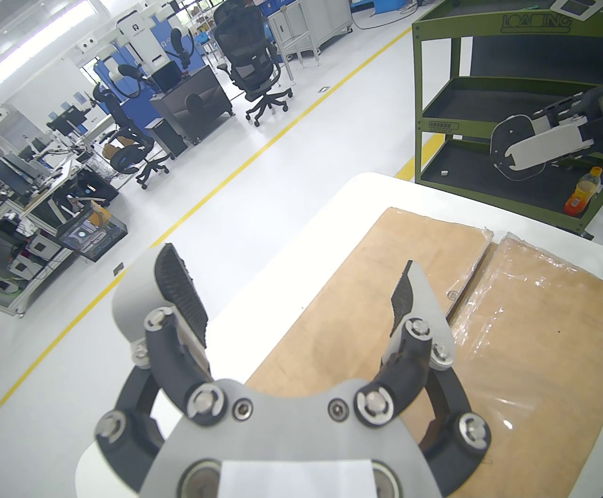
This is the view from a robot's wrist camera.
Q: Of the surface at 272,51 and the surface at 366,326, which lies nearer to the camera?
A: The surface at 366,326.
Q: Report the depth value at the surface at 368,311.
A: 0.8 feet.
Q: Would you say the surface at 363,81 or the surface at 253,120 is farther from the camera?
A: The surface at 253,120.
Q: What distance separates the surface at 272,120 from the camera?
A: 8.9 feet.
